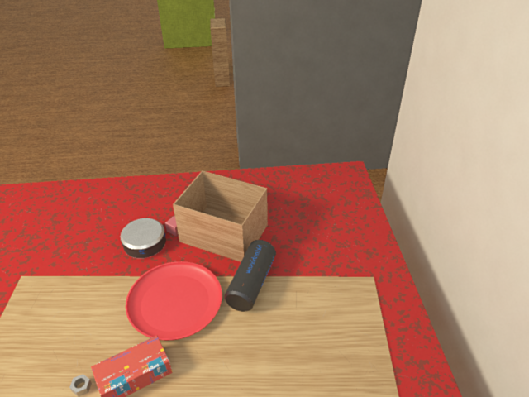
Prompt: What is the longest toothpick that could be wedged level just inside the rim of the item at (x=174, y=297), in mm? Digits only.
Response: 162

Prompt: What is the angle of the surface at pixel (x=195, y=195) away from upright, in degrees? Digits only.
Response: 0

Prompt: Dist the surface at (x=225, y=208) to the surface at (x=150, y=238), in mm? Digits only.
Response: 175

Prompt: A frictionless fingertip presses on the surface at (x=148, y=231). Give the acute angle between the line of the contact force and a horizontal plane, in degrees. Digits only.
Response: 90

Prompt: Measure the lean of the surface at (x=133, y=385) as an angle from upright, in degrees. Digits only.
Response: 0

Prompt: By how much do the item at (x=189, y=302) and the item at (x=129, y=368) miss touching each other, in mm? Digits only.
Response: 5

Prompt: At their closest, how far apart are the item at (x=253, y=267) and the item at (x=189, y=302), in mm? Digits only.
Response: 8

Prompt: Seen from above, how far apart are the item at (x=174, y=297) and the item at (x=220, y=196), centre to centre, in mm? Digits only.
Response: 191

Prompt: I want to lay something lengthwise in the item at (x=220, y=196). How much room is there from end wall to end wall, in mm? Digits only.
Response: 141

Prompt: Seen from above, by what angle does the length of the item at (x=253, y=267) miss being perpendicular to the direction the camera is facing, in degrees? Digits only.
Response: 71

